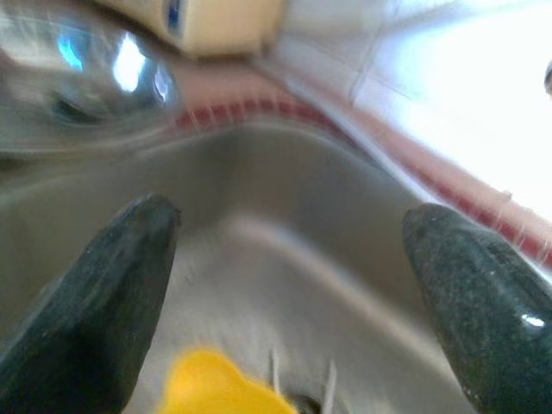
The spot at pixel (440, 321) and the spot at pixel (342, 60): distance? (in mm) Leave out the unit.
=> 363
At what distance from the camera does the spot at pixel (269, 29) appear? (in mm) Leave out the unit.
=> 395
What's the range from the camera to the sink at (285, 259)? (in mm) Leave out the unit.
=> 378
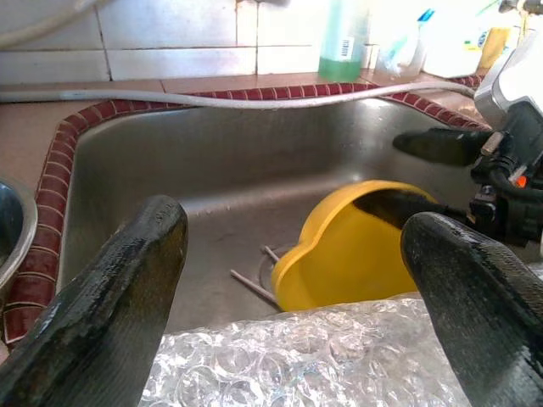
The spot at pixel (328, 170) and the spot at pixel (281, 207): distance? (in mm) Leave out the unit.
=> 95
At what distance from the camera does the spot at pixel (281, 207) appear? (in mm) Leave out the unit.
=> 491
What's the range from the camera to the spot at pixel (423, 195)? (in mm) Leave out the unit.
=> 207
